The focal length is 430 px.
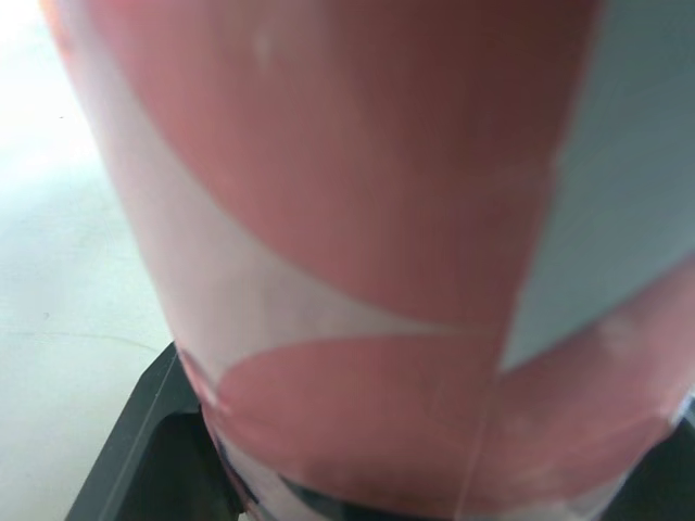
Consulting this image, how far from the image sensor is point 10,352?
10.7cm

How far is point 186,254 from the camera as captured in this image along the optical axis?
8.2 centimetres

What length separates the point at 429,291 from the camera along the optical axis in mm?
63

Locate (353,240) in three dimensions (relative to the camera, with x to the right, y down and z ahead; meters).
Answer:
(0.001, -0.003, 0.061)

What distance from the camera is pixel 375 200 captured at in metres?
0.06

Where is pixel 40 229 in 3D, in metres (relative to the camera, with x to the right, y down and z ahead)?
(-0.101, -0.010, 0.138)

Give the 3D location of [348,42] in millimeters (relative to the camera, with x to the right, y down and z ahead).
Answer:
(0, -26, 51)

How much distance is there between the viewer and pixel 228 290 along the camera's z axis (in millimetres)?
72

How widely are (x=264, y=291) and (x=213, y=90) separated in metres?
0.03

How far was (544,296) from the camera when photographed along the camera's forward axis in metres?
0.07

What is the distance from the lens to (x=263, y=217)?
0.213 ft

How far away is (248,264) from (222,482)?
0.111 ft

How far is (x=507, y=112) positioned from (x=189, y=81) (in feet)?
0.15

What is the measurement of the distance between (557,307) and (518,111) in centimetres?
3.3

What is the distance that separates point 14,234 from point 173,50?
0.11 metres

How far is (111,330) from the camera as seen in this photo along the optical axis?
4.43 inches

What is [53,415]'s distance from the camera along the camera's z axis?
97mm

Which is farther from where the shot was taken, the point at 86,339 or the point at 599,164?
the point at 86,339

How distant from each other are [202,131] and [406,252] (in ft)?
0.12

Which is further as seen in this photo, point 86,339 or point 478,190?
point 86,339
